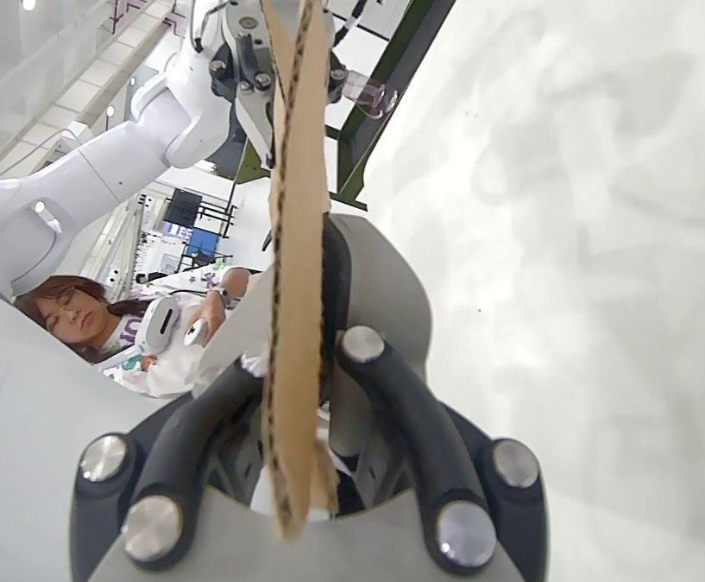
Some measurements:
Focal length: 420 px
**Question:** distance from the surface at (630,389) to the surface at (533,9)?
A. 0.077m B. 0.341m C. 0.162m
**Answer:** B

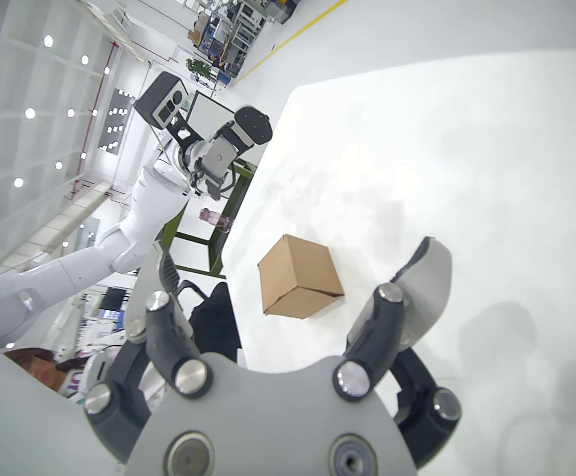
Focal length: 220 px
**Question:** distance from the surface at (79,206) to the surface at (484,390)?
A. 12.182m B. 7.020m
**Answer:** B

